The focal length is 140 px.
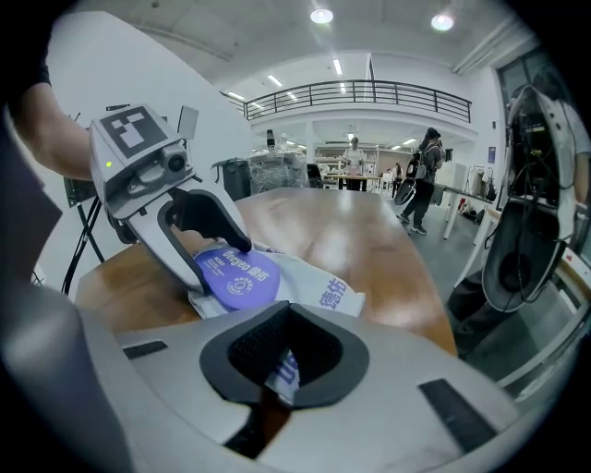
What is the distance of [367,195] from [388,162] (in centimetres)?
601.7

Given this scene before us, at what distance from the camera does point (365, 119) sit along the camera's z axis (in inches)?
116.15

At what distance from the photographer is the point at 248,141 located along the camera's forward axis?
2.867 m

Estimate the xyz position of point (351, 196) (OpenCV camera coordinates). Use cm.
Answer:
(26.7, -17.6, 58.9)

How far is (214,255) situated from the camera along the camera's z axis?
0.151 metres

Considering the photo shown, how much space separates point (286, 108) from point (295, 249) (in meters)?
5.436

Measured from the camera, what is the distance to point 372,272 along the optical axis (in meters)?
0.164

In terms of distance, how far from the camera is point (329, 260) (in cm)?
19.6

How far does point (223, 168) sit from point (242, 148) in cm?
138.6

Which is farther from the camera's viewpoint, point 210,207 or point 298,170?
point 298,170

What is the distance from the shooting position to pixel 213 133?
183.3 cm

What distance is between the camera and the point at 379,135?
12.635ft

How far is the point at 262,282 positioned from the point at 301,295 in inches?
1.58

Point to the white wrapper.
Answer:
(282, 364)

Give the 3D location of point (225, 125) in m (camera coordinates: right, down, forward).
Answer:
(-1.242, -2.055, 2.051)

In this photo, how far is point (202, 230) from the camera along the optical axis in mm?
172

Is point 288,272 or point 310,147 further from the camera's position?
point 310,147

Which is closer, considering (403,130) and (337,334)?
(337,334)

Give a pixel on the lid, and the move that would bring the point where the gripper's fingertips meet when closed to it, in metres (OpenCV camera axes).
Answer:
[235,277], offset (-0.048, -0.011, 0.021)
